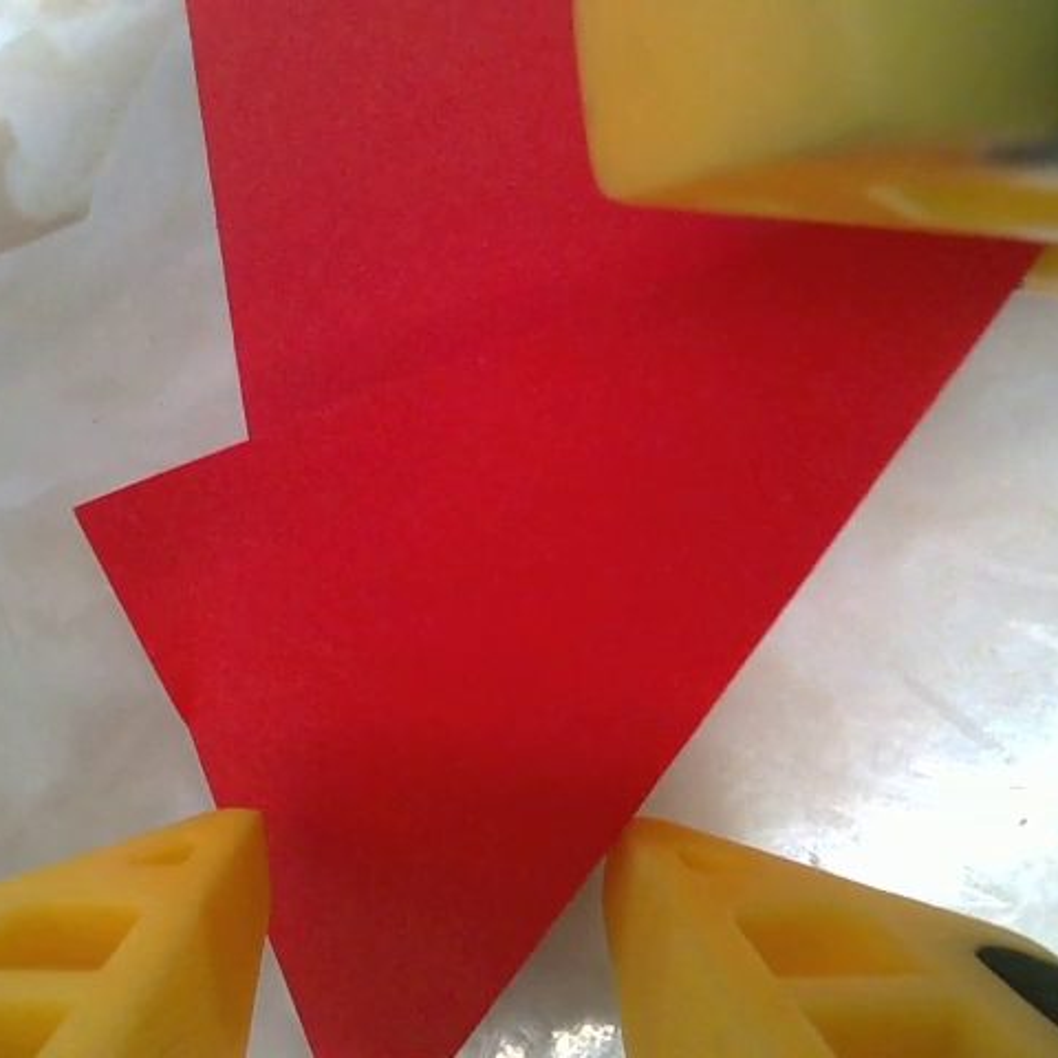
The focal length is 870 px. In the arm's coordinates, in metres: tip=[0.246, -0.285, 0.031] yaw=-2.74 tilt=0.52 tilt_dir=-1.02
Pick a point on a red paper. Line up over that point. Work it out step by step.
Red paper: at (441, 616)
Where the gripper would land: (448, 815)
Error right in the image ≈ 0.000 m
Error up in the image ≈ 0.025 m
Image right, in the arm's axes = (cos(yaw), sin(yaw)) = (cos(-2.74), sin(-2.74)) = (-0.920, -0.391)
Image up, in the arm's axes = (-sin(yaw), cos(yaw)) = (0.391, -0.920)
Move = error right * image right + error up * image up = 0.000 * (-0.920, -0.391) + 0.025 * (0.391, -0.920) = (0.010, -0.023) m
Goal = tip + move = (0.246, -0.285) + (0.010, -0.023) = (0.256, -0.308) m
Length of the move = sqrt(0.010^2 + (-0.023)^2) = 0.025 m
Already lined up (within 0.02 m)? 0.025 >= 0.02, so no
